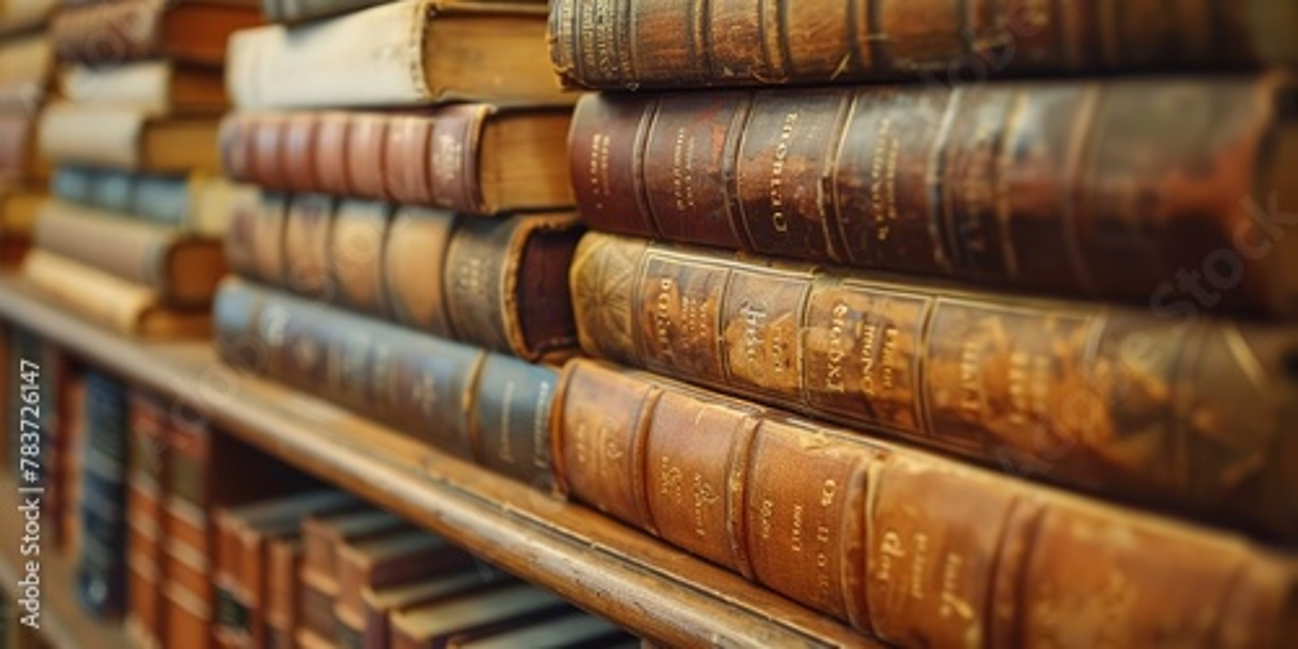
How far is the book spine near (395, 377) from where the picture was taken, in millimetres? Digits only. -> 1020
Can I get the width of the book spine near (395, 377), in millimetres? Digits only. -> 50
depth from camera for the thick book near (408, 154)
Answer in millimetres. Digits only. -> 976
